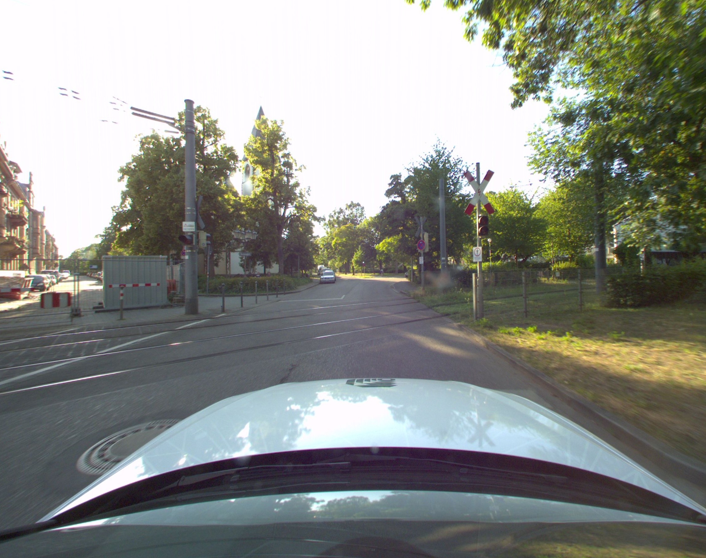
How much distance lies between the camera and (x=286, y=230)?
3819 centimetres

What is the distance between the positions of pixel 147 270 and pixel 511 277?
22.6 meters

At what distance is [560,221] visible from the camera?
30039 mm

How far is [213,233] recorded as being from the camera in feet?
85.4

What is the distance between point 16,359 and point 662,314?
560 inches

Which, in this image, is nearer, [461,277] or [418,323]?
[418,323]

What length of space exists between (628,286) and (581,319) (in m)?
4.02

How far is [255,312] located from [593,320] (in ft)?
33.3

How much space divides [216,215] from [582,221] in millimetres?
26504

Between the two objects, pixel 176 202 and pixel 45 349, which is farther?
pixel 176 202

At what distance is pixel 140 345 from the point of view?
6431 millimetres

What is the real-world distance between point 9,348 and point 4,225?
34856mm

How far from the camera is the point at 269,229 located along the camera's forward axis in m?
29.9

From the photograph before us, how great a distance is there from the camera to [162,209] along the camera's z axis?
2933 centimetres

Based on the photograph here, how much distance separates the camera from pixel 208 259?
55588mm

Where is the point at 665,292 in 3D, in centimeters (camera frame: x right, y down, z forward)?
(1108, 48, 1021)

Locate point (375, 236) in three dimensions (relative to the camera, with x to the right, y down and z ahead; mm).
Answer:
(5636, -10324, 74341)

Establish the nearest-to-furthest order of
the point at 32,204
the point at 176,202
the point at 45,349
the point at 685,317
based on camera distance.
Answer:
the point at 45,349
the point at 685,317
the point at 176,202
the point at 32,204

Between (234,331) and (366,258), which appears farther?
(366,258)

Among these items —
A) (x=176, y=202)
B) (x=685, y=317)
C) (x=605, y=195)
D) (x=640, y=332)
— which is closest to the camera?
(x=640, y=332)

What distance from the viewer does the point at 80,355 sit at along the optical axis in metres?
5.77

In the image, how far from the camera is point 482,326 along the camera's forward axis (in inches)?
271

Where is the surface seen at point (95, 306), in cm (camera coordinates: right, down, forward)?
(-1184, 121, 1461)
